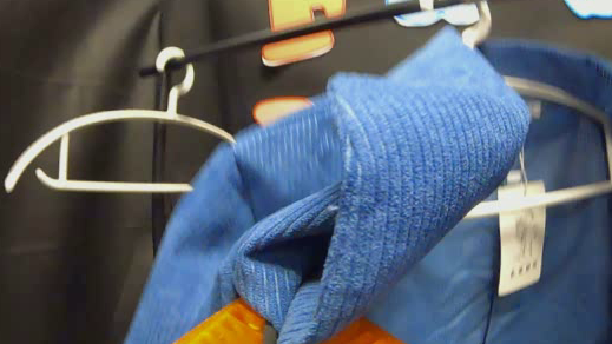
I need to know: is the point at x=73, y=216 over 40 centimetres from the camera? Return a boolean. True
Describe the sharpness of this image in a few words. Somewhat blurry, with motion blur
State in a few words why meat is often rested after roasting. To let the juices redistribute
Need to know the nearer one: the spot at x=388, y=178 or the point at x=467, y=230. The spot at x=388, y=178
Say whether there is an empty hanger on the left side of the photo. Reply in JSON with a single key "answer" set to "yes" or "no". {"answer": "yes"}
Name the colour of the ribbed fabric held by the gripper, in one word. Blue
Give me the range from the camera to the point at x=336, y=61. Use centimeters. 77.4 centimetres
